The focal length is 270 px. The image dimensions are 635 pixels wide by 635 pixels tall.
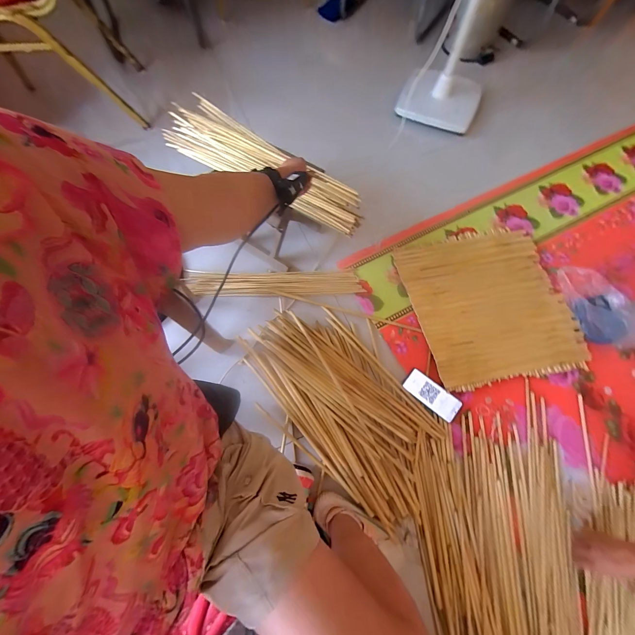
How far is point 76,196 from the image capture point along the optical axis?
166 mm

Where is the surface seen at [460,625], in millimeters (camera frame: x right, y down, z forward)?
(328, 706, 631)

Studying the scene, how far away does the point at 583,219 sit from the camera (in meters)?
1.028

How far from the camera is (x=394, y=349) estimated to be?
0.854 metres

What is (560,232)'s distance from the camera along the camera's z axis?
1008 millimetres

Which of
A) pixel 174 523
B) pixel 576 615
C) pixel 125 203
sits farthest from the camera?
pixel 576 615

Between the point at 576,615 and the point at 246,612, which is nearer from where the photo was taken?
the point at 246,612

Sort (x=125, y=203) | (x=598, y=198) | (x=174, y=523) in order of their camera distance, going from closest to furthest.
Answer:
(x=125, y=203), (x=174, y=523), (x=598, y=198)

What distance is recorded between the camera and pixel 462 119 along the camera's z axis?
3.751ft

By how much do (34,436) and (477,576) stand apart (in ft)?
3.056

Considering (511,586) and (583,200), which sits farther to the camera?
(583,200)

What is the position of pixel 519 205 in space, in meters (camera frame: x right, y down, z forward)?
(0.773, -0.430, 1.050)

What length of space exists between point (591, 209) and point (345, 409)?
1211 mm

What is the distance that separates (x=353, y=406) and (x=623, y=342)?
86.4cm

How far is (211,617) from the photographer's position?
24.54 inches

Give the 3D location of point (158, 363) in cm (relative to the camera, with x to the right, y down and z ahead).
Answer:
(-15.0, 4.3, 25.9)

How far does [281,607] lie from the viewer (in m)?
0.314

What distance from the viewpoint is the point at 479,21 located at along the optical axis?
1.175 m

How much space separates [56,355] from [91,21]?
1.654 meters

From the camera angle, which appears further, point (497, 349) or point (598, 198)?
point (598, 198)

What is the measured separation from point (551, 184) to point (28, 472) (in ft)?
5.119

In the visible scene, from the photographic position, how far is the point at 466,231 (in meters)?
0.994

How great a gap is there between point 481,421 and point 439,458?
16.2cm
